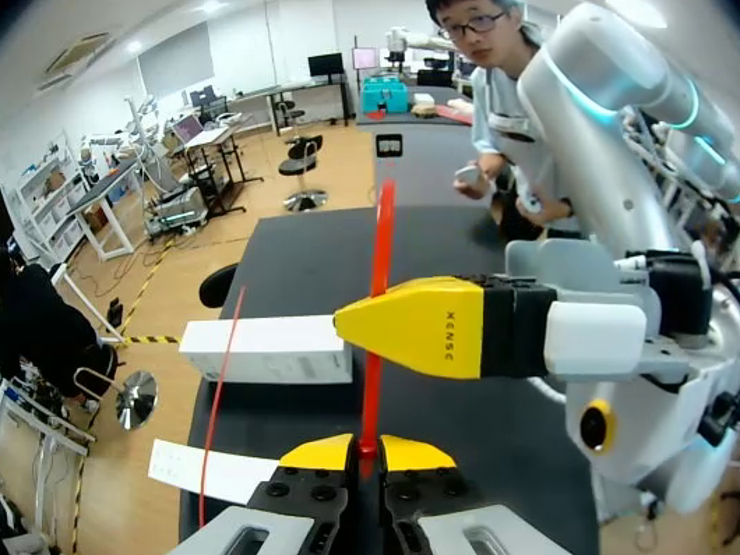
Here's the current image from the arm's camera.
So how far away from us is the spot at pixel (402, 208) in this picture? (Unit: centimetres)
around 84.3 cm
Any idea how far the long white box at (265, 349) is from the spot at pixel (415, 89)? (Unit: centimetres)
around 280.9 cm
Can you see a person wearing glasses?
Yes, a person wearing glasses is behind the dark table, near the other robot arm.
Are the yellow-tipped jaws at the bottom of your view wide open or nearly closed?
Nearly closed.
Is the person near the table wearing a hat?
No, no hat.
